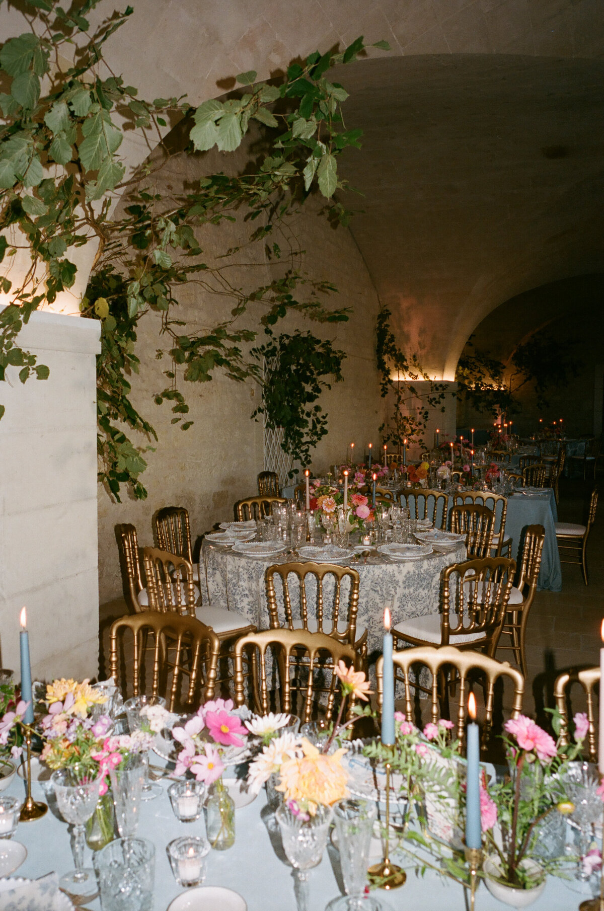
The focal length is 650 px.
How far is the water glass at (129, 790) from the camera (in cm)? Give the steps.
Opposite edges: (131, 755), (131, 836)
True size ~ 16.6 cm
Size in the image = 836 - 755 = 81 px
Distance from the camera = focal length * true size / size in the image = 650 * 16.6 / 81 = 133.2 cm
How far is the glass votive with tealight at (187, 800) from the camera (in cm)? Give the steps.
Opposite edges: (187, 780), (187, 822)
True size ~ 9.1 cm
Size in the image = 822 - 780 = 42 px
Distance from the camera = focal length * true size / size in the image = 650 * 9.1 / 42 = 140.8 cm
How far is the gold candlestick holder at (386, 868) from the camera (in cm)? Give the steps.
Opposite edges: (386, 765), (403, 884)
True size ~ 22.8 cm
Size in the image = sqrt((403 - 386)**2 + (884 - 765)**2) = 120 px
Distance from the camera = focal length * true size / size in the image = 650 * 22.8 / 120 = 123.5 cm
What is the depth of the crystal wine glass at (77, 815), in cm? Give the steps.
Opposite edges: (69, 770), (69, 889)
True size ~ 23.4 cm
Size in the image = 889 - 770 = 119 px
Distance from the camera = focal length * true size / size in the image = 650 * 23.4 / 119 = 127.8 cm
